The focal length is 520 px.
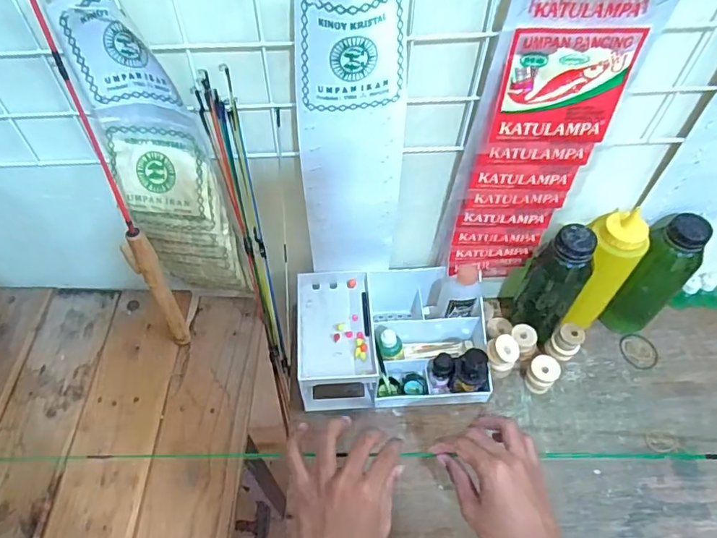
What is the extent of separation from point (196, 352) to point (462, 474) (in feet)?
1.056

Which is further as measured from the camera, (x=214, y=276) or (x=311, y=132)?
(x=214, y=276)

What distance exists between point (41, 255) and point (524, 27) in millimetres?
576

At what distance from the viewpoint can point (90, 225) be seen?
0.567m

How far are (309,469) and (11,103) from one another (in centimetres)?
41.8

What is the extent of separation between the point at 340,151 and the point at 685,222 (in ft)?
1.283

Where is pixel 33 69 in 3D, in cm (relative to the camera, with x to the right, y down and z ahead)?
(-27.2, -16.8, 41.8)

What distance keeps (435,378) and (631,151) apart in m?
0.332

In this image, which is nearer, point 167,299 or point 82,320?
point 167,299

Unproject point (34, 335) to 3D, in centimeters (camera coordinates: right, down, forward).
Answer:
(-39.5, 8.0, 60.8)

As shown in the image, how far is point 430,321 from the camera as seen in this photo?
67.0 centimetres

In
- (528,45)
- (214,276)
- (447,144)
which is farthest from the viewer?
(214,276)

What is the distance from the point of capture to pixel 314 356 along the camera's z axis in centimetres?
59.9

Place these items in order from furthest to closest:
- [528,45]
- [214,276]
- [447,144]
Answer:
[214,276]
[447,144]
[528,45]

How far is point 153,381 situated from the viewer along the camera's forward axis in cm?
57.8

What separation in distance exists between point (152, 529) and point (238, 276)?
0.890 feet

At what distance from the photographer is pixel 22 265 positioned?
2.069 feet

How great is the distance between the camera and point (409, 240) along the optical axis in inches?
25.19

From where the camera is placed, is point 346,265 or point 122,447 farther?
point 346,265

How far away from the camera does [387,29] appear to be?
375 mm

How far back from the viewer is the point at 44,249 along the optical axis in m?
0.599

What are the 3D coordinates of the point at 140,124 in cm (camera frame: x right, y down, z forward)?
(-19.2, -12.7, 44.4)

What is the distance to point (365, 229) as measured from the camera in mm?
569
